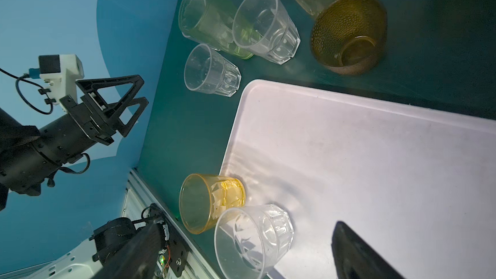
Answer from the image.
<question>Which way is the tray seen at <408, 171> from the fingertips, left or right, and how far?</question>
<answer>0.183 m to the right</answer>
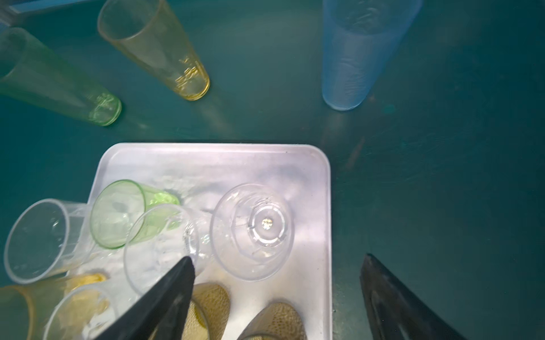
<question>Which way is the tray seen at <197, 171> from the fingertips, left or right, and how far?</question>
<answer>0.121 m to the left</answer>
